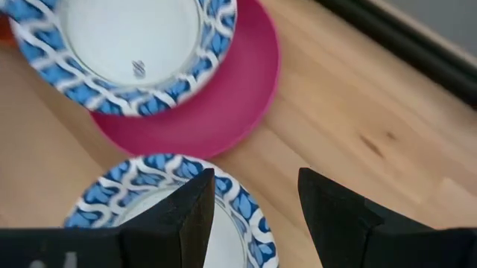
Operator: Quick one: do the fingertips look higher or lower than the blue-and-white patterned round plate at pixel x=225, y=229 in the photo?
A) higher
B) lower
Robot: A
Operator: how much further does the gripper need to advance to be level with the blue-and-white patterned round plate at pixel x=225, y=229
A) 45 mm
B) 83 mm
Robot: B
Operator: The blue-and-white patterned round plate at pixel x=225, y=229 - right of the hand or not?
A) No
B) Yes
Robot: A
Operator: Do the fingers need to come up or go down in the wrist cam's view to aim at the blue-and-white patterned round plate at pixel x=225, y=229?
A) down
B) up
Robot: A
